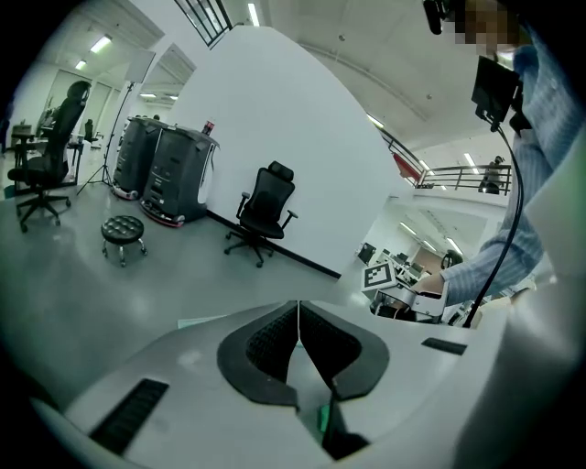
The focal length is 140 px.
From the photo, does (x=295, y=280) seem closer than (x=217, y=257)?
No

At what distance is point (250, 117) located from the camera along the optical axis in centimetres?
143.7

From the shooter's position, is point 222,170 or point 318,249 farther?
point 318,249

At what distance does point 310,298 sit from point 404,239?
21.602ft

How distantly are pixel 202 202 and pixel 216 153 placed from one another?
678mm

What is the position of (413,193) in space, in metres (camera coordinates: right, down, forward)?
(3.514, -1.206, 3.303)

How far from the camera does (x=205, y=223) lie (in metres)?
1.73

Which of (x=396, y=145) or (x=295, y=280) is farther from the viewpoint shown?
(x=396, y=145)

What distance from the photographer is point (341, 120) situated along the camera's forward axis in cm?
153.5

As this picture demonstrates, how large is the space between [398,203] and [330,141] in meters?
3.89

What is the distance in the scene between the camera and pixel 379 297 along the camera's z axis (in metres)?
0.21

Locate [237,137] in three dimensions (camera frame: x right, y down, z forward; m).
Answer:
(-0.750, -1.251, 1.506)

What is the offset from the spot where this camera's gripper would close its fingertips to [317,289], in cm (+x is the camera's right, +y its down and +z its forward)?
(26.4, 64.6, 153.8)

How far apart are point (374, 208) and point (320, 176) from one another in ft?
3.15

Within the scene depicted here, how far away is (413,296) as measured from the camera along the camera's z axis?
0.17 metres

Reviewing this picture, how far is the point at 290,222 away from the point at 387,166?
1.72 metres

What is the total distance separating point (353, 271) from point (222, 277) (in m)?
2.90

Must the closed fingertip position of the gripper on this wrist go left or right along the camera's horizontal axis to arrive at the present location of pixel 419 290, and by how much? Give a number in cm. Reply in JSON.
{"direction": "right", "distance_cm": 20.5}

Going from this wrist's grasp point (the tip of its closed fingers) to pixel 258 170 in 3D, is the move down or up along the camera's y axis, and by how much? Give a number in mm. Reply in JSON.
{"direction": "up", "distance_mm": 839}

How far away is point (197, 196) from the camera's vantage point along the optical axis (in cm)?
147.1

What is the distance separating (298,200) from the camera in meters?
1.85

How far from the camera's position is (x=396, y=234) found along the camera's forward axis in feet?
18.16

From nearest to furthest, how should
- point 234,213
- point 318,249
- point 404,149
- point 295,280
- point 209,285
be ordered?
point 209,285 → point 295,280 → point 234,213 → point 318,249 → point 404,149

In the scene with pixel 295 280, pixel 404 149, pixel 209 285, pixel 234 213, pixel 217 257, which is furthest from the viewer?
pixel 404 149

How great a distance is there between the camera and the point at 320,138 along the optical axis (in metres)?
1.61

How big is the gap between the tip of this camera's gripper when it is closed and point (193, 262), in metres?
1.32

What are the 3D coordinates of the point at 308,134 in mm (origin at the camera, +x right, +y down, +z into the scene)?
(165, -1311, 1578)
